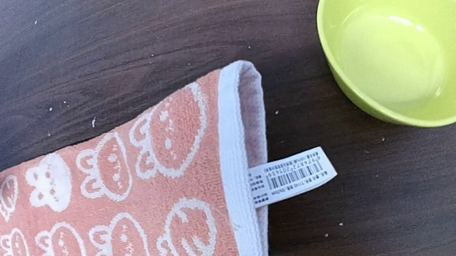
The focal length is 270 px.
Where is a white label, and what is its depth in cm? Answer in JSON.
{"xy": [276, 181], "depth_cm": 10.9}
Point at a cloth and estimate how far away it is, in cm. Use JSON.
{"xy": [139, 213], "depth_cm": 14.9}
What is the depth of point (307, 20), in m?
0.189
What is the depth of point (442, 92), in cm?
14.5
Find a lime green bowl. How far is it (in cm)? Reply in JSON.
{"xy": [404, 43], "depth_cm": 16.6}
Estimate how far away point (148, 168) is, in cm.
14.6
